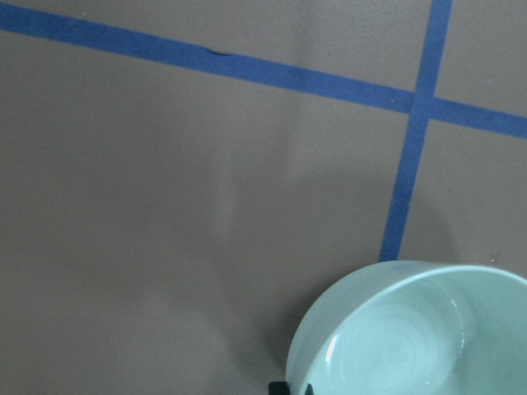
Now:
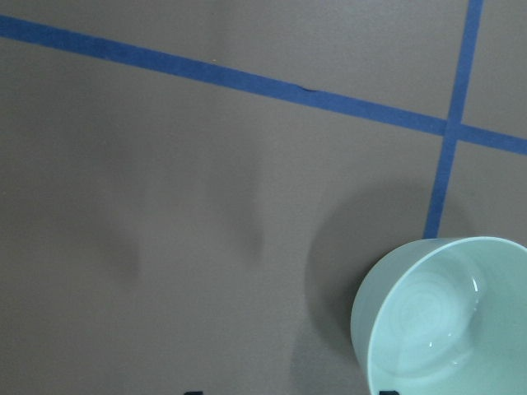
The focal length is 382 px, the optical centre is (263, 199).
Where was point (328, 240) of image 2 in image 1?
[254, 253]
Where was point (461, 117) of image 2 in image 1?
[434, 88]
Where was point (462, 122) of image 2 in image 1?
[435, 94]
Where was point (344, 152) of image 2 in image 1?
[272, 137]
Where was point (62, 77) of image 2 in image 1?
out of view
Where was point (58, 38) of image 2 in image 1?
out of view
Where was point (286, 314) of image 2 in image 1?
[202, 348]
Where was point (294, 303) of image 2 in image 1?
[211, 334]
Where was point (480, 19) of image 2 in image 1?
out of view
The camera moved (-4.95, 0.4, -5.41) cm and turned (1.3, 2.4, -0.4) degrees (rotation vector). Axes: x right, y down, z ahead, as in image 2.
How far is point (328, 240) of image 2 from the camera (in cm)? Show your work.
Same point in image 1: (254, 253)
Lens distortion: small
With the camera's turn undone = (254, 253) rotated by (-1.3, -2.4, 0.4) degrees = (237, 262)
Parallax in x = 237 − 328 = -91 px
Pixels from centre = 237 − 263 = -26 px
Depth = (focal length × move right − pixels from centre × move ahead) / parallax = (382 × (-4.95) − (-26) × (-5.41)) / (-91) = (-1890.9 − 140.66) / (-91) = -2031.56 / (-91) = 22.3 cm
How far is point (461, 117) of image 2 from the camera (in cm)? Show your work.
Same point in image 1: (434, 88)
Lens distortion: small
With the camera's turn undone = (434, 88) rotated by (-1.3, -2.4, 0.4) degrees = (415, 100)
Parallax in x = 415 − 461 = -46 px
Pixels from centre = 415 − 263 = 152 px
Depth = (focal length × move right − pixels from centre × move ahead) / parallax = (382 × (-4.95) − 152 × (-5.41)) / (-46) = (-1890.9 − (-822.32)) / (-46) = -1068.58 / (-46) = 23.2 cm
